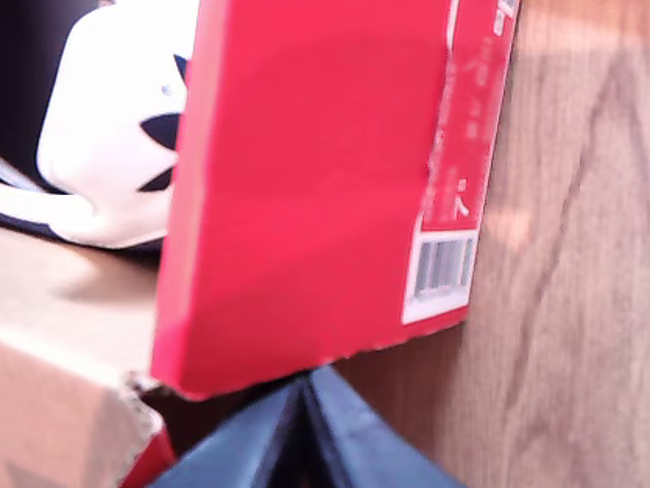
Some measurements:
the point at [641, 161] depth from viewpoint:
0.169 metres.
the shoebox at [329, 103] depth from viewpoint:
0.110 metres.
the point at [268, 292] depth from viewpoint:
0.106 metres.
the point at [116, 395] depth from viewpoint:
0.097 metres.
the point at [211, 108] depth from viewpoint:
0.090 metres.
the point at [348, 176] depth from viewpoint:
0.119 metres.
